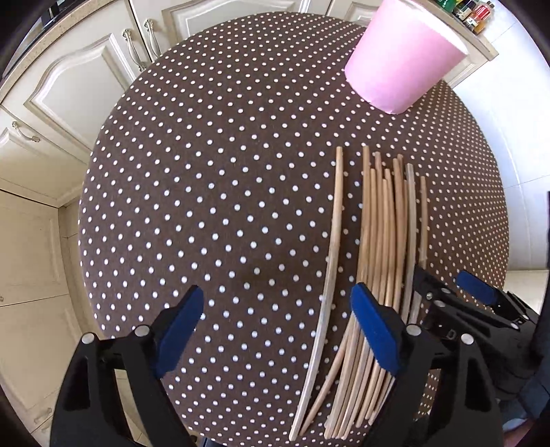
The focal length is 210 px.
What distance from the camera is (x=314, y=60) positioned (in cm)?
16.0

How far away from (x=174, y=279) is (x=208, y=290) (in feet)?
0.079

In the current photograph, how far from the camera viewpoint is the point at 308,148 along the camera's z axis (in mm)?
147

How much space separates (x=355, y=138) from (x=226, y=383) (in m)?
0.216

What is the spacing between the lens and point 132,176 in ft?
0.416

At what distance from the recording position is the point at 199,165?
13.5 cm

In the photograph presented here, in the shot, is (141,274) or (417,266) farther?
(417,266)

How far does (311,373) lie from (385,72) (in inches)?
9.56

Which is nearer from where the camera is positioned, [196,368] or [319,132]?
[196,368]

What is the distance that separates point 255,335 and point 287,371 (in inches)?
1.54

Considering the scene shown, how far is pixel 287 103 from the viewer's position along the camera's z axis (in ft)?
0.488

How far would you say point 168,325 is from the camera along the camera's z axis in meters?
0.072

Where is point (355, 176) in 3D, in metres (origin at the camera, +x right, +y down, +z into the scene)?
(0.061, -0.041, 0.150)

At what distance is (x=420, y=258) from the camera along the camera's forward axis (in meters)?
0.150

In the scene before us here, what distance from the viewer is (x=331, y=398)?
0.130m

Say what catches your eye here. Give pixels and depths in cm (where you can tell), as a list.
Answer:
- pink cup (402,58)
- brown polka-dot cloth (206,206): 13.3 cm

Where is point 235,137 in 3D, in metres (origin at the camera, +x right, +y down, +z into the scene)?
(-0.030, -0.067, 0.140)

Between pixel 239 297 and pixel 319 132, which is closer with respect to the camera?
pixel 239 297
